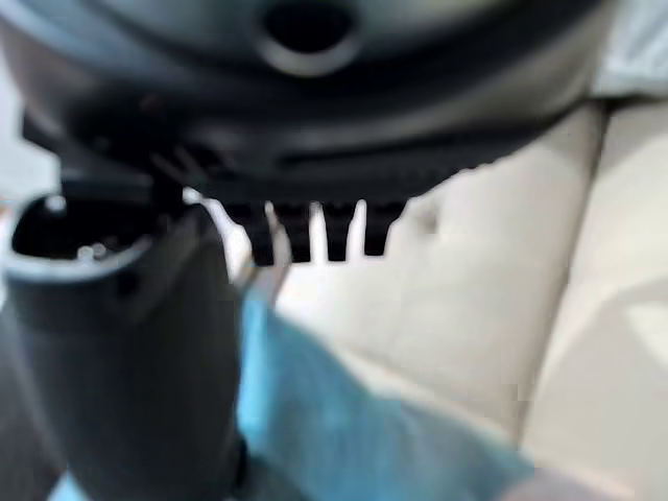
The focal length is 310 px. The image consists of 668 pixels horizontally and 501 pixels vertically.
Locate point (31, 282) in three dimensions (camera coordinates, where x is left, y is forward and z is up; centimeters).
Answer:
(5.0, 5.2, -0.3)

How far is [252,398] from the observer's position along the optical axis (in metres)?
0.11

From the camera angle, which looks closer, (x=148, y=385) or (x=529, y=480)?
(x=148, y=385)

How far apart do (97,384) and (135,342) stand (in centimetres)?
1.2

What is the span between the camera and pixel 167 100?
0.147 ft

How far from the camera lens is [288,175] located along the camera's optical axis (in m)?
0.06

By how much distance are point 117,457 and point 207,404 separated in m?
0.02

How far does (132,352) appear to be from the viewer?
6.4 centimetres

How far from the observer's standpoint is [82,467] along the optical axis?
7.7 centimetres

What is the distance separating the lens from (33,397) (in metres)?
0.07

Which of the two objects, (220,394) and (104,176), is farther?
(220,394)

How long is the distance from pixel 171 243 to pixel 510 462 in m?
0.16

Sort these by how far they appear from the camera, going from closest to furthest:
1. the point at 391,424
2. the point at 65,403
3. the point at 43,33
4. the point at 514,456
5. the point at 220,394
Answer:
the point at 43,33 < the point at 65,403 < the point at 220,394 < the point at 391,424 < the point at 514,456

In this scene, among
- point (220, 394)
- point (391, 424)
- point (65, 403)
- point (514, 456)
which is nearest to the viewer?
point (65, 403)

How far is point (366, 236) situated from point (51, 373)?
0.10 metres

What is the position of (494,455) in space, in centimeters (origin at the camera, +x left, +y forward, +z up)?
(-6.8, 13.3, -8.2)

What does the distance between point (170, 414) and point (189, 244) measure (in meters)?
0.04

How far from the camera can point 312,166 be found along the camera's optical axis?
0.06 meters

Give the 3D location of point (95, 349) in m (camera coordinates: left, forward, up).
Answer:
(0.046, 0.061, -0.017)

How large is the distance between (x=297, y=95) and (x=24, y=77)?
0.04 meters

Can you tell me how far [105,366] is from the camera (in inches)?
2.50

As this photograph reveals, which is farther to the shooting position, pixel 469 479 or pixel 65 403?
pixel 469 479

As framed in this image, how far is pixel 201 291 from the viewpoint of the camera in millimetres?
72
